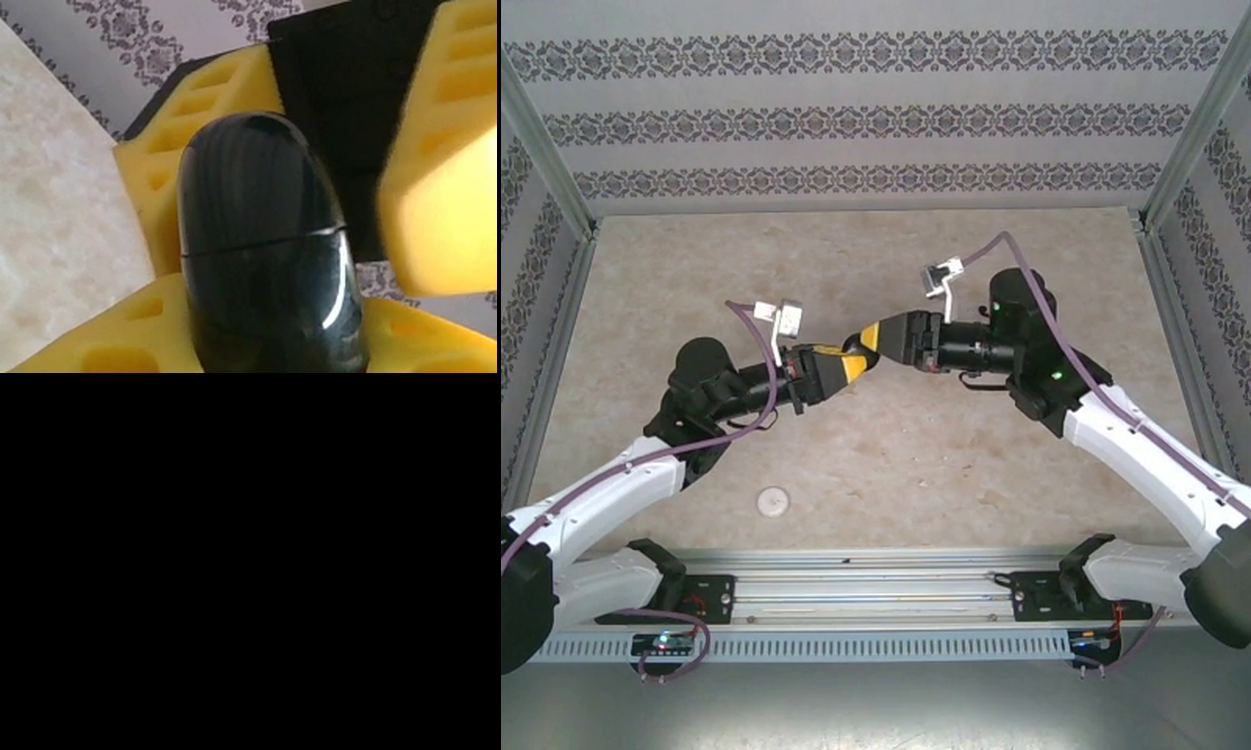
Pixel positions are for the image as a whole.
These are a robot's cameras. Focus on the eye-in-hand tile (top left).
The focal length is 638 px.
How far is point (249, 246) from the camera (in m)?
0.070
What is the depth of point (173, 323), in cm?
7.8
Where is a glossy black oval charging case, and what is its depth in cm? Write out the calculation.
Location: (263, 270)
Opposite edges: (189, 308), (357, 286)
Apparent size = √((357 - 189)² + (308 - 286)²) = 169 px
True size ≈ 1.9 cm
Depth = focal length × true size / apparent size = 638 × 1.9 / 169 = 7.2 cm
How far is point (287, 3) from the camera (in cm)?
71.6
